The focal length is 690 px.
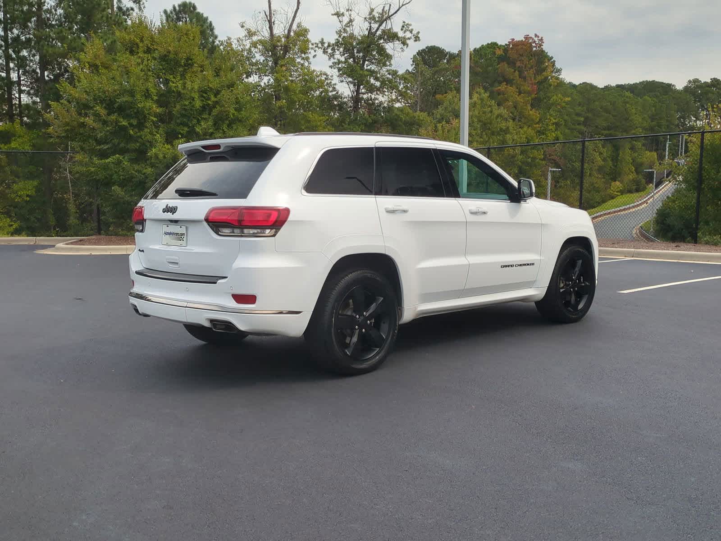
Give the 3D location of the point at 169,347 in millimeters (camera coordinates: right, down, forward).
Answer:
(-1848, 747, 6648)

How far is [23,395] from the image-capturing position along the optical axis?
5.07m

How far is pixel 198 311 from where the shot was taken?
5098mm

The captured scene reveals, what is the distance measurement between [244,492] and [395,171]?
3316 millimetres

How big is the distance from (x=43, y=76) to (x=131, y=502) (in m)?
44.4

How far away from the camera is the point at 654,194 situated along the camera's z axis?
31.0 metres

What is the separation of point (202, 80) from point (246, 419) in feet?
53.3

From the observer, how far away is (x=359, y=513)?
3.21 meters

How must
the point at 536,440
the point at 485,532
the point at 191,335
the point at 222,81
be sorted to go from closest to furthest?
the point at 485,532
the point at 536,440
the point at 191,335
the point at 222,81

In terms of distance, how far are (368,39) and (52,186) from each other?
73.6ft

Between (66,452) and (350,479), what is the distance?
169 centimetres

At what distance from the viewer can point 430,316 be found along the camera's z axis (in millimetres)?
8266

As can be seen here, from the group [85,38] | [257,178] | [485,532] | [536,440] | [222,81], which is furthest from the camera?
[85,38]

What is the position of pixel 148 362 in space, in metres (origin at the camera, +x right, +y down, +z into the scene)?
(-1.88, 0.81, 6.09)

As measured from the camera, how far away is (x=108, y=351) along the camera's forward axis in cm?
648

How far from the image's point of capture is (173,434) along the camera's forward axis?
4.25m

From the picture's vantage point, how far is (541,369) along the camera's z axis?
5.76 metres

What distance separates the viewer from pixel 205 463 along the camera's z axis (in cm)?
380

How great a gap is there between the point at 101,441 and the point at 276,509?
147 cm

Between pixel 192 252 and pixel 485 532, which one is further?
pixel 192 252

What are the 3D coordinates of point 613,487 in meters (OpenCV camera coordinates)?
(1.28, 1.10, 3.48)

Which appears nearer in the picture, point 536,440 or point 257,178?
point 536,440
